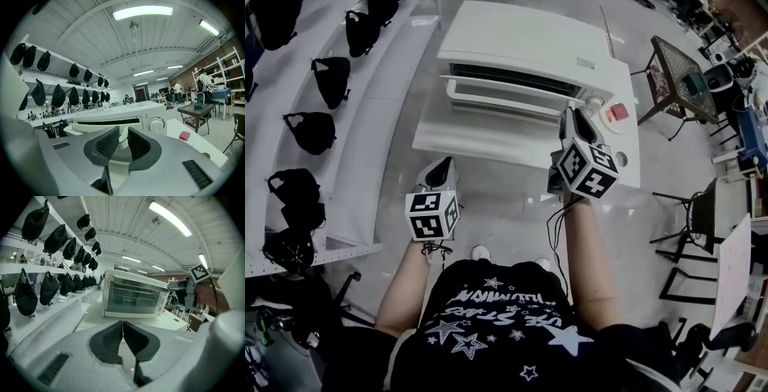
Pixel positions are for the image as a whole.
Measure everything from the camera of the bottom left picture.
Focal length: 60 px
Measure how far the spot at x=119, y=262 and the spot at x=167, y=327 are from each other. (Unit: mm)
4961 mm
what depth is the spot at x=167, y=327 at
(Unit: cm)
28.5 cm
